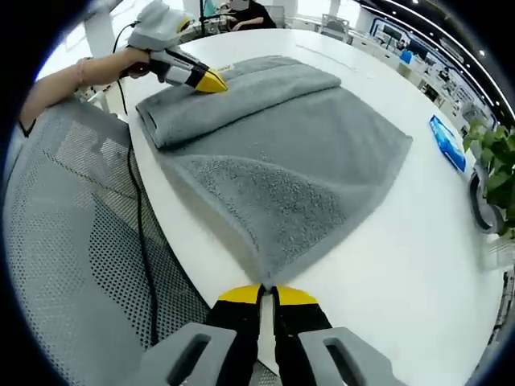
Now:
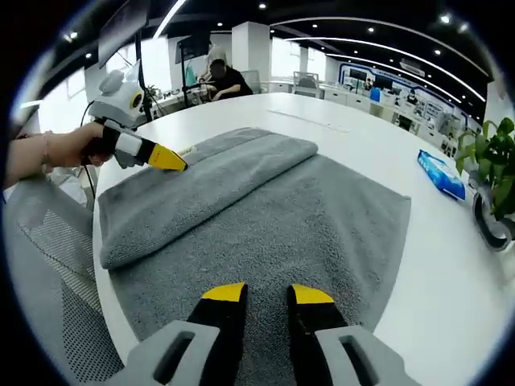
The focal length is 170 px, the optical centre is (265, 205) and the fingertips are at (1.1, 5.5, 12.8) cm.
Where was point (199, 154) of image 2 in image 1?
[239, 71]
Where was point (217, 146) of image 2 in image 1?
[255, 66]
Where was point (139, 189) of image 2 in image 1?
[180, 96]
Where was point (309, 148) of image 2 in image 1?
[334, 80]
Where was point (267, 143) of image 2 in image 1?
[299, 70]
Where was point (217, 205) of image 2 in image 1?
[261, 104]
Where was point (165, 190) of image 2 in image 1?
[207, 96]
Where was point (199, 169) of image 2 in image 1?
[240, 81]
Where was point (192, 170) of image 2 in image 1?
[233, 82]
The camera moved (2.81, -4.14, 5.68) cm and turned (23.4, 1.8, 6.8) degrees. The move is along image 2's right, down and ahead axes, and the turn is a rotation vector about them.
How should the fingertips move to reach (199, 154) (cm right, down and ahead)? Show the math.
Same point in image 1: (239, 71)
Lens distortion: too large to triangulate
Depth by eye: about 26.1 cm
Right of the camera: about -10.9 cm
Down from the camera: about -8.4 cm
Offset = (right, down, depth) - fingertips = (-10.9, -8.4, 26.1) - (1.1, 5.5, 12.8) = (-12.0, -13.9, 13.3) cm
Is that point where the fingertips would close? no
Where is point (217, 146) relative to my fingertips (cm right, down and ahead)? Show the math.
Same point in image 1: (255, 66)
Lens distortion: too large to triangulate
Depth by eye: about 28.1 cm
Right of the camera: about -8.4 cm
Down from the camera: about -10.4 cm
Offset = (right, down, depth) - fingertips = (-8.4, -10.4, 28.1) - (1.1, 5.5, 12.8) = (-9.5, -15.9, 15.3) cm
Is that point where the fingertips would close? no
